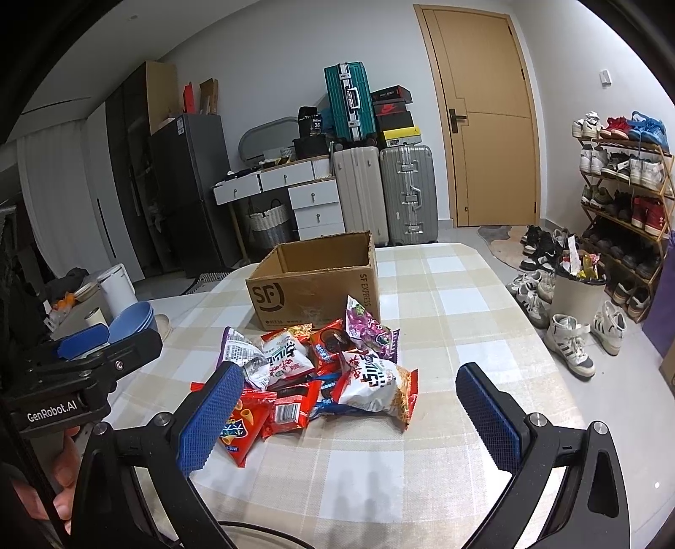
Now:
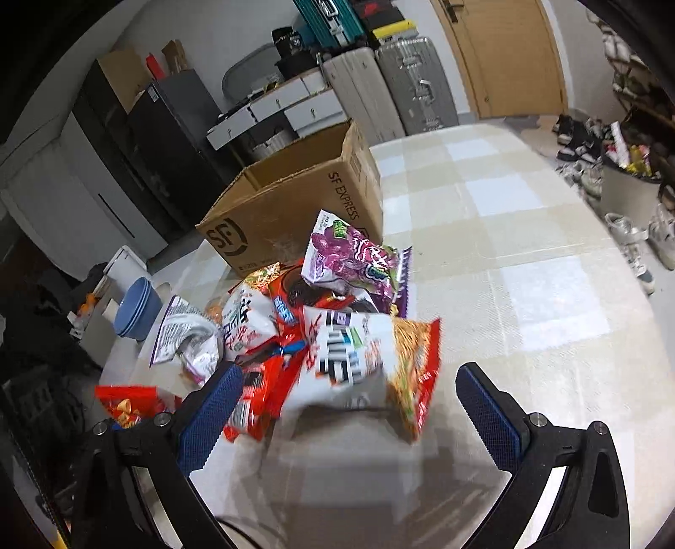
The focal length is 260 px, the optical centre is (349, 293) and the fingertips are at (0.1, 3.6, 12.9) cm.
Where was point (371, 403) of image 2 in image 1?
[381, 406]
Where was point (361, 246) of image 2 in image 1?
[372, 323]
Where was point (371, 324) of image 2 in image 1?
[384, 363]
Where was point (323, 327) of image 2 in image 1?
[360, 360]
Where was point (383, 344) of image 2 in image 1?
[393, 371]
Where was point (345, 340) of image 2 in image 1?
[374, 367]
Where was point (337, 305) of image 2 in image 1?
[361, 353]
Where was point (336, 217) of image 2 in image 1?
[357, 302]
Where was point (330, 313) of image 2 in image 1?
[361, 355]
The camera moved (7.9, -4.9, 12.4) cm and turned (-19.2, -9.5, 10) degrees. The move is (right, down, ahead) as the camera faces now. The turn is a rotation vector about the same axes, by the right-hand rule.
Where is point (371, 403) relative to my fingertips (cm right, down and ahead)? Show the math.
In image 1: (381, 406)
Lens distortion: small
With the camera's turn undone = (381, 406) rotated by (19.2, 9.5, -10) degrees = (433, 305)
Parallax in y = 305 - 403 = -98 px
Pixels from centre = 305 - 293 = 12 px
Depth = (focal length * move down - pixels from centre * move ahead) / parallax = (260 * (-4.9) - 12 * 12.4) / (-98) = (-1274 - 148.8) / (-98) = -1422.8 / (-98) = 14.5 cm
Right of the camera: about 1.3 cm
Down from the camera: about 6.6 cm
From the fingertips = (right, down, depth) - fingertips = (1.3, 6.6, 14.5) - (0.1, 3.6, 12.9) = (1.2, 3.0, 1.6) cm
Between the fingers? no
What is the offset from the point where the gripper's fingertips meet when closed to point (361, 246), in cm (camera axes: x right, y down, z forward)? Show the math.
In image 1: (372, 323)
Lens distortion: small
With the camera's turn undone = (372, 323) rotated by (19.2, 9.5, -10) degrees = (415, 226)
Parallax in x = 415 - 361 = 54 px
Pixels from centre = 415 - 349 = 66 px
Depth = (focal length * move right - pixels from centre * move ahead) / parallax = (260 * 7.9 - 66 * 12.4) / 54 = (2054 - 818.4) / 54 = 1235.6 / 54 = 22.9 cm
Right of the camera = (x - centre x) * depth / focal length = (361 - 349) * 22.9 / 260 = 1.1 cm
Down from the camera = (y - centre y) * depth / focal length = (246 - 293) * 22.9 / 260 = -4.1 cm
From the fingertips = (right, down, depth) - fingertips = (1.1, -4.1, 22.9) - (0.1, 3.6, 12.9) = (1.0, -7.7, 10.0) cm
Between the fingers? no
